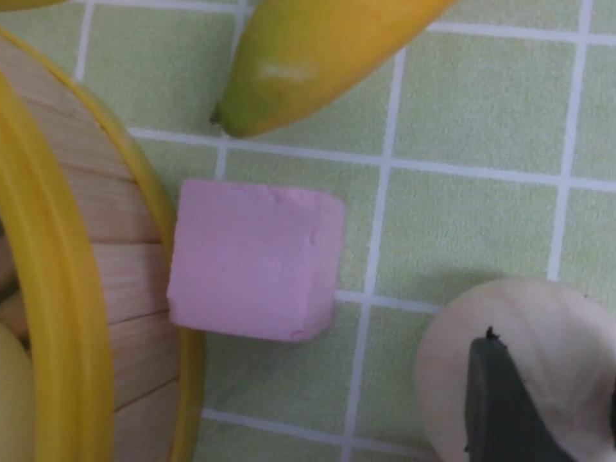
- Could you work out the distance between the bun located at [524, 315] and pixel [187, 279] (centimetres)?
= 7.8
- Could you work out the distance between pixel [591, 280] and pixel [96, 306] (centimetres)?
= 12.1
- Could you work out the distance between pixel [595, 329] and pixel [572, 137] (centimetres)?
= 5.4
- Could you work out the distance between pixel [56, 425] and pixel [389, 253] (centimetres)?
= 9.2
